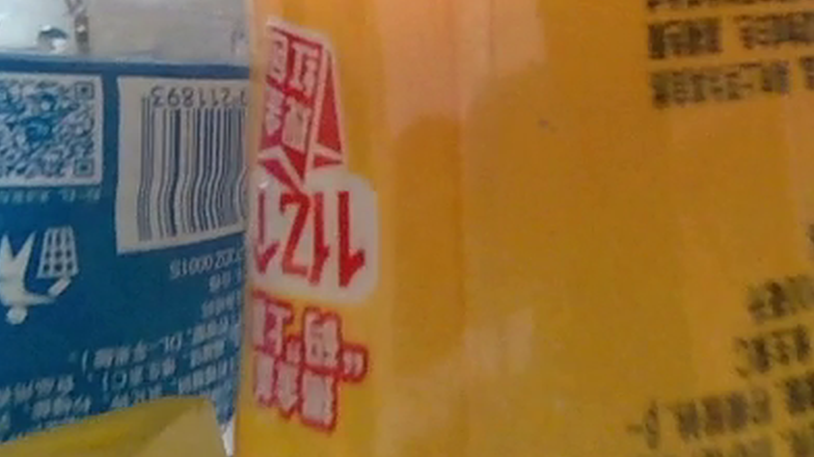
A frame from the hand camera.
Against the orange-labelled bottle at pixel <574, 146>, in depth from the camera, the blue-labelled bottle at pixel <55, 229> is farther.
The blue-labelled bottle at pixel <55, 229> sits, compared with the orange-labelled bottle at pixel <574, 146>, to the left in the photo.
